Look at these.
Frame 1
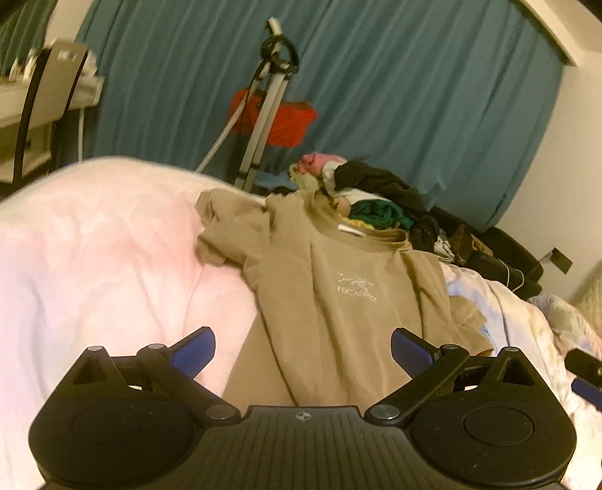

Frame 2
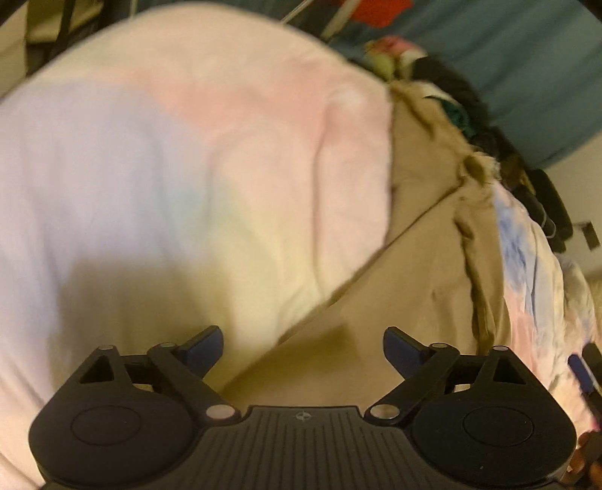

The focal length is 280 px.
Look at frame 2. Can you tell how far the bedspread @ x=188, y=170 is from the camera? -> roughly 20.7 centimeters
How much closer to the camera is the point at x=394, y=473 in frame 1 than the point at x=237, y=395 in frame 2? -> 12.6 centimeters
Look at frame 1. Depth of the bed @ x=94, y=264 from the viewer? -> roughly 23.5 centimeters
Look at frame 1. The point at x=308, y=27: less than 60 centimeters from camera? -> no
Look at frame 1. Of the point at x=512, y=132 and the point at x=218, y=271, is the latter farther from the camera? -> no
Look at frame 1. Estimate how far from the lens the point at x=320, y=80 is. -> roughly 121.4 centimeters
